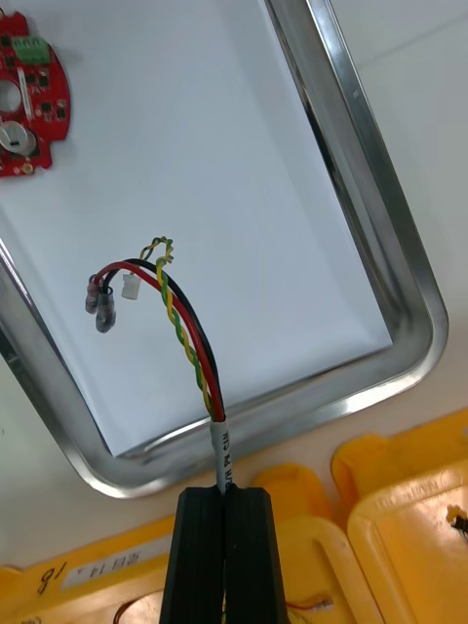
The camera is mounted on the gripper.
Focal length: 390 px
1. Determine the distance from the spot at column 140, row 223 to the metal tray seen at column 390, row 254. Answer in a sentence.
They're about 15.7 cm apart.
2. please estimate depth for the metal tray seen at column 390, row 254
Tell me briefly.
23.5 cm, roughly.
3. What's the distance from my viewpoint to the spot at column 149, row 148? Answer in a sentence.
The depth is 23.8 cm.
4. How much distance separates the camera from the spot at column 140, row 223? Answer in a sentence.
The depth is 24.7 cm.
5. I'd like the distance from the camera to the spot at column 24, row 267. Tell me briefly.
25.5 cm.
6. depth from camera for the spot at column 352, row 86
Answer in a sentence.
The depth is 20.1 cm.
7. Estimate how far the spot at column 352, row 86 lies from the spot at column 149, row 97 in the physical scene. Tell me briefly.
Just about 11.7 cm.
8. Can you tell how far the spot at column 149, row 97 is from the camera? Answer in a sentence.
I'd say 23.1 cm.
